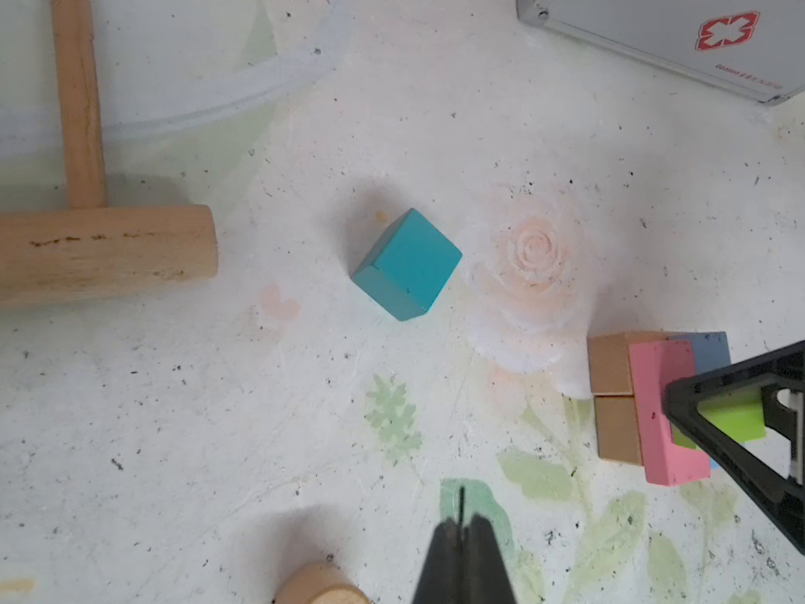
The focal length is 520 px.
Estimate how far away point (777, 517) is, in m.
0.179
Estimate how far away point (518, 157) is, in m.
0.289
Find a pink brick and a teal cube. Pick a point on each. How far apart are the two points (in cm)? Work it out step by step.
Pink brick: pixel (662, 361), depth ≈ 24.6 cm
Teal cube: pixel (414, 258), depth ≈ 21.3 cm
Difference across the image ≈ 12.2 cm
Depth difference = 24.6 - 21.3 = 3.3 cm
Straight-line distance = sqrt(difference across the image^2 + depth difference^2) = sqrt(12.2^2 + 3.3^2) = 12.6 cm
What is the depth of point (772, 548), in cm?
32.0
